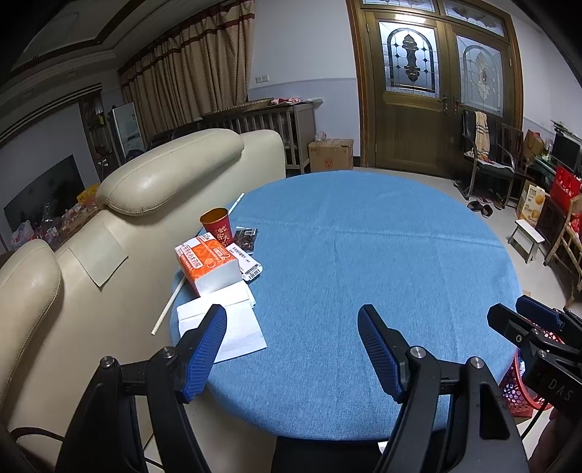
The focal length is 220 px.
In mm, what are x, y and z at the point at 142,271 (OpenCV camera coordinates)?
(-332, 47, 423)

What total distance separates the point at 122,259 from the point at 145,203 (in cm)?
12.9

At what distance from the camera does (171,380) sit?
0.06 meters

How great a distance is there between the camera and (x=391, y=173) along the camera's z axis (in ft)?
7.67

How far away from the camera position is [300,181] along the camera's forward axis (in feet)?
2.54

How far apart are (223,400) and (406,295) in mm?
329

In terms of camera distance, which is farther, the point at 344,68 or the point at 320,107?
the point at 320,107

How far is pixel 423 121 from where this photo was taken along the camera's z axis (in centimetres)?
189.5

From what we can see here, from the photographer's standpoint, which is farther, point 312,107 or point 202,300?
point 312,107

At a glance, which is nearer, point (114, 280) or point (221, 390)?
point (221, 390)

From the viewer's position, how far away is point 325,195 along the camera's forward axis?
658 mm

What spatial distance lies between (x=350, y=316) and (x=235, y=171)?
0.59 m

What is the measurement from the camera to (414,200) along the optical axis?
59.0cm

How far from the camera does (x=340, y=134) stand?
234.1 cm

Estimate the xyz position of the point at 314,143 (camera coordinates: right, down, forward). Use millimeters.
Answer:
(274, -1167, 2227)

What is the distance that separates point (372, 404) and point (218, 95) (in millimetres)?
3231

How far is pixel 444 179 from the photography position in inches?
84.69

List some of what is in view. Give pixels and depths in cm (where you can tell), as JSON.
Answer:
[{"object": "long white straw", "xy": [163, 314], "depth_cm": 36.3}, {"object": "chair", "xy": [487, 160]}, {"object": "round blue table", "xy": [363, 254], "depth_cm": 43.1}, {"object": "red paper cup", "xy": [216, 226], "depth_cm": 45.5}, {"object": "dark snack wrapper", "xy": [245, 237], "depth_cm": 50.8}, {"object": "wooden double door", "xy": [432, 98], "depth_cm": 166.2}]
